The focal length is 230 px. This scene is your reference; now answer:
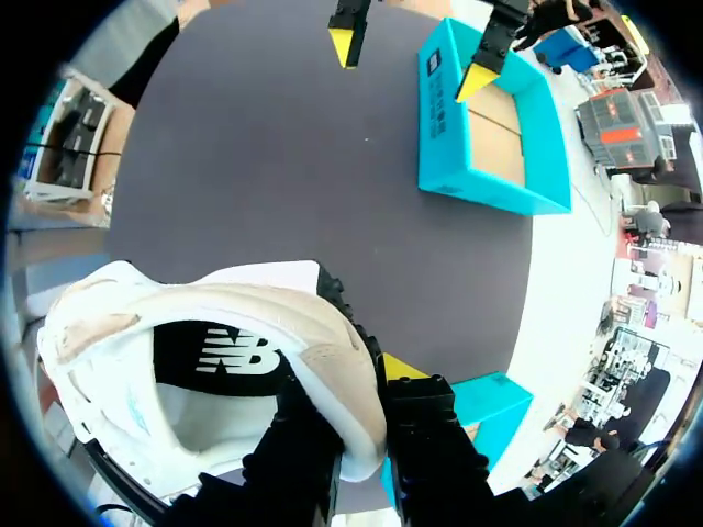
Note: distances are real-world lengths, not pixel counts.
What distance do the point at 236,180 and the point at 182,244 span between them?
0.15 metres

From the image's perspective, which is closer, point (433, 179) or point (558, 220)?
point (433, 179)

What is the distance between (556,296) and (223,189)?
80.5 cm

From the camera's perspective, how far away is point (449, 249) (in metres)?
0.41

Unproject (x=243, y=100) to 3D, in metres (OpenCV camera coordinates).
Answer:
(-0.224, -0.308, 0.290)

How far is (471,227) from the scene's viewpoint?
0.42 meters

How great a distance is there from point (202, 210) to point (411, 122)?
0.40 m

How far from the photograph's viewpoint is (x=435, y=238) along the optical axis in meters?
0.41

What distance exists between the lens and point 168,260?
29.9 cm

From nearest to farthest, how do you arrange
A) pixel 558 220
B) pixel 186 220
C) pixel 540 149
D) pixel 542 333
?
pixel 186 220, pixel 540 149, pixel 558 220, pixel 542 333

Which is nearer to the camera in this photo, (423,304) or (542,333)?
(423,304)

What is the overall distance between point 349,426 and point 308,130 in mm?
401

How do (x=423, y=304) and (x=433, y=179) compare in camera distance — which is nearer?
(x=433, y=179)

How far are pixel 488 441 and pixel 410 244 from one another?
0.61 meters

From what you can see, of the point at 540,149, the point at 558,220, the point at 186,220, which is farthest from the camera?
the point at 558,220

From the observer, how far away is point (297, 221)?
0.35 meters

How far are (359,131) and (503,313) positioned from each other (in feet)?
1.62

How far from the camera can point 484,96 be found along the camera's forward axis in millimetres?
386

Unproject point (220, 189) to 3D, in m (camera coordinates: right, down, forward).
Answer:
(-0.241, -0.133, 0.309)

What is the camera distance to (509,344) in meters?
0.49

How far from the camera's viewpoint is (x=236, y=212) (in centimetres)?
32.2

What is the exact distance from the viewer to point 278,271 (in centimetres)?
12.7

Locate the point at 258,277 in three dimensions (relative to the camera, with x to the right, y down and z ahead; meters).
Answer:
(-0.061, 0.004, 0.120)
